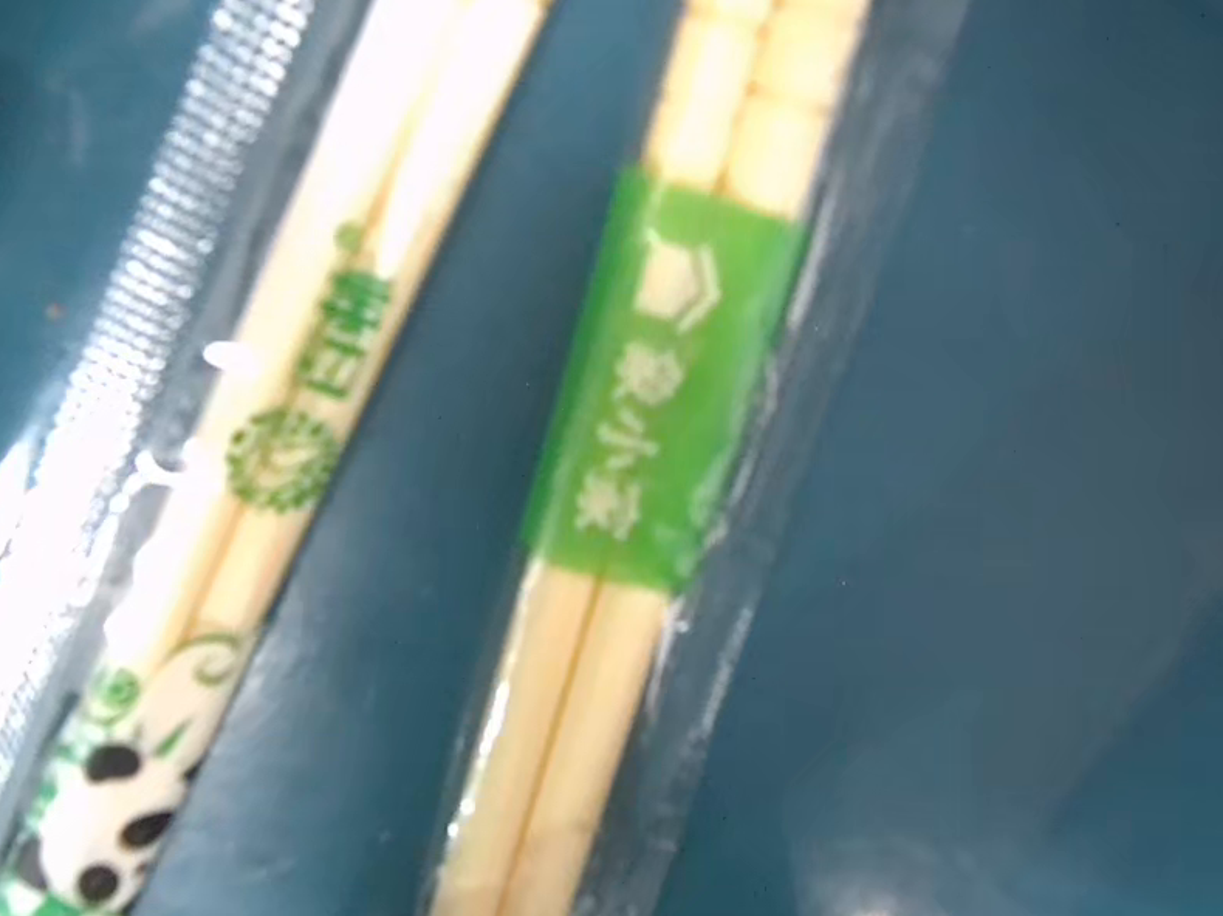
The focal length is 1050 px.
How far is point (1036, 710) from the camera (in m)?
0.084
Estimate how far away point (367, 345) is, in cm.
7.5
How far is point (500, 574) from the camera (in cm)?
7.9
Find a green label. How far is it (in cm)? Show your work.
Position in the image: (695, 262)
Endpoints: (606, 577), (717, 197)
Apparent span = √((717 − 606)² + (577 − 197)²) = 396 px
Real span ≈ 2.7 cm
Distance from the camera = focal length × real span ÷ apparent span = 1050 × 2.7 ÷ 396 = 7.2 cm
